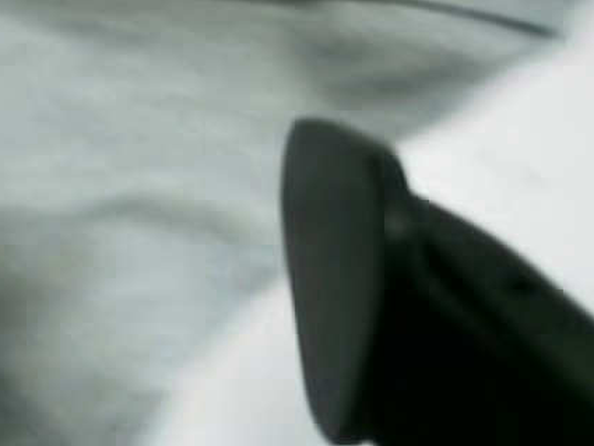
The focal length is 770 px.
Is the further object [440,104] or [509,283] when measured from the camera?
[440,104]

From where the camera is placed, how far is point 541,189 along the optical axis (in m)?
0.201

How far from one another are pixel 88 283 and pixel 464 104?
0.331ft

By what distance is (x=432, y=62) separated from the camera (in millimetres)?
198

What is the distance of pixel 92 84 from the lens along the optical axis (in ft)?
0.611

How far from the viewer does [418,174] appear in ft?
0.650

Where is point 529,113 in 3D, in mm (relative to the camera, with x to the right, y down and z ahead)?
(54, -26, 202)

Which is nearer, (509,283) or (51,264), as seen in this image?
(509,283)

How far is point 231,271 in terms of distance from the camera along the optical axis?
0.188 metres

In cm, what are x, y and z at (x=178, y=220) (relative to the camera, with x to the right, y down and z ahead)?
(-2.9, -0.1, 18.5)

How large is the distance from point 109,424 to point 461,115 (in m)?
0.113

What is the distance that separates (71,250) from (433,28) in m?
0.103

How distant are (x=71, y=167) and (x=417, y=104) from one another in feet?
0.281

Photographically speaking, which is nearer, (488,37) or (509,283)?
(509,283)

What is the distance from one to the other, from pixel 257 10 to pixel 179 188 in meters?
0.049

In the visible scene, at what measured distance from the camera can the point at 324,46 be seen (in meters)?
0.195

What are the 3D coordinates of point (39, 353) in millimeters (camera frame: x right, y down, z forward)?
(-59, 30, 171)

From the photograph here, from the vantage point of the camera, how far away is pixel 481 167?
20.0 cm

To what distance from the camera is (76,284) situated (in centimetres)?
17.5

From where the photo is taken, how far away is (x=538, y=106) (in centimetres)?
20.3

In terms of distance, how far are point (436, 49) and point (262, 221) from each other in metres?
0.059
